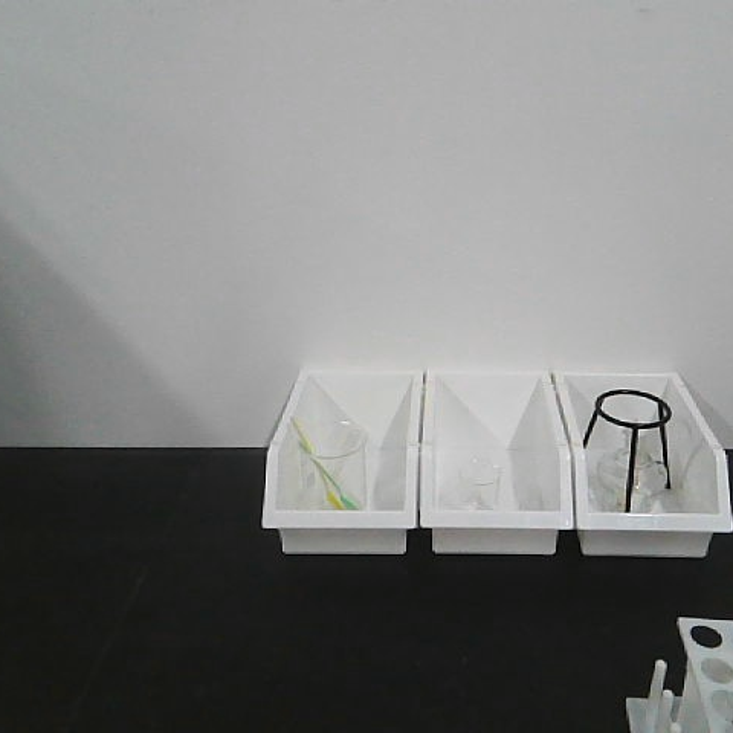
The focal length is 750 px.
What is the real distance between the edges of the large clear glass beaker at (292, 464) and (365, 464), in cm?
10.6
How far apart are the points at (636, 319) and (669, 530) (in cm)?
26.5
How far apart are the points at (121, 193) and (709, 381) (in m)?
0.740
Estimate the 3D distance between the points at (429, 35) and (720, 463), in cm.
53.5
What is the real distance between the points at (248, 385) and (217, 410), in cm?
5.6
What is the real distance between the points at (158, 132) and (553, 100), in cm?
43.5
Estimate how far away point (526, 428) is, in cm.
95.3
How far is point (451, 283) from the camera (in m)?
0.896
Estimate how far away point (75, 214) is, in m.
0.863
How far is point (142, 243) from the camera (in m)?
0.881
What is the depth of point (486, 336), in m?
0.921
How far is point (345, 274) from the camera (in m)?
0.889
